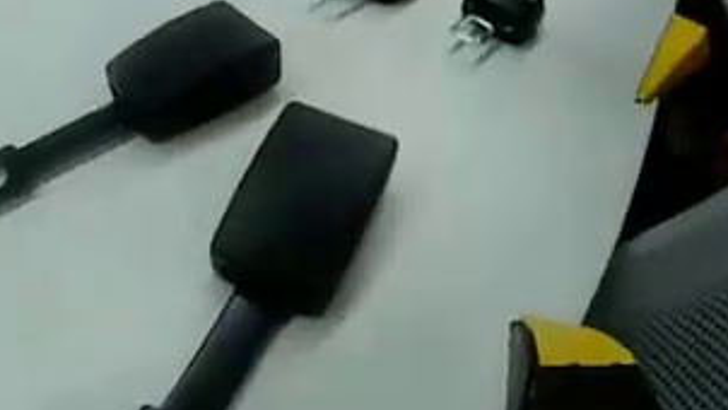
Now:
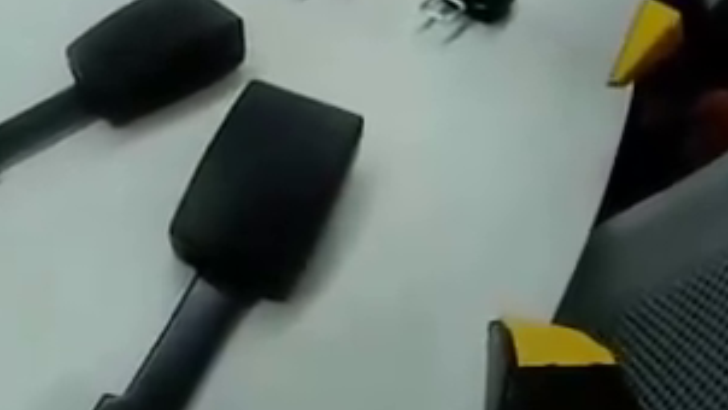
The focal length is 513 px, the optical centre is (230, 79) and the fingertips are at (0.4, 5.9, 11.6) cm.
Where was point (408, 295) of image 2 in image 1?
[438, 312]
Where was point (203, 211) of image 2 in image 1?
[243, 228]
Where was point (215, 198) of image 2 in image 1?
[255, 217]
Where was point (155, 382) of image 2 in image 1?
[193, 394]
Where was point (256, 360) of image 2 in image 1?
[291, 374]
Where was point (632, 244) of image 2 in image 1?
[654, 264]
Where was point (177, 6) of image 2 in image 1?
[214, 26]
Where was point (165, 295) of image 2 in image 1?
[203, 310]
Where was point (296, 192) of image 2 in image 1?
[332, 211]
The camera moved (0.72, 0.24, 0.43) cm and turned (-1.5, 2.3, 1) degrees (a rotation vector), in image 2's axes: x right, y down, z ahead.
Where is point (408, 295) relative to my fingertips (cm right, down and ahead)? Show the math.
Same point in image 1: (438, 312)
Lens distortion: too large to triangulate
Depth ≈ 16.2 cm
Right of the camera ≈ 6.3 cm
Down from the camera ≈ 7.6 cm
Offset = (right, down, depth) - fingertips = (6.3, 7.6, 16.2) - (0.4, 5.9, 11.6) = (5.9, 1.7, 4.6) cm
If I closed now, would that point be between the fingertips? no
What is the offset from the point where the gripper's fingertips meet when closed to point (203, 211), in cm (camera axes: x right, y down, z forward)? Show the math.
Same point in image 1: (243, 228)
Lens distortion: small
Without the rotation = (243, 228) rotated by (1.5, -2.3, -1) degrees = (225, 213)
Disparity in x = 225 - 203 = 22 px
Pixels from centre = 225 - 230 = -5 px
Depth = (focal length · move right - pixels from centre · move ahead) / disparity = (513 · 0.72 - (-5) · 0.43) / 22 = (369.36 - (-2.15)) / 22 = 371.51 / 22 = 16.9 cm
Right of the camera = (x - centre x) · depth / focal length = (203 - 230) · 16.9 / 513 = -0.9 cm
Down from the camera = (y - centre y) · depth / focal length = (211 - 79) · 16.9 / 513 = 4.3 cm
Offset = (right, down, depth) - fingertips = (-0.9, 4.3, 16.9) - (0.4, 5.9, 11.6) = (-1.3, -1.6, 5.3) cm
If I closed now, would that point be between the fingertips? no
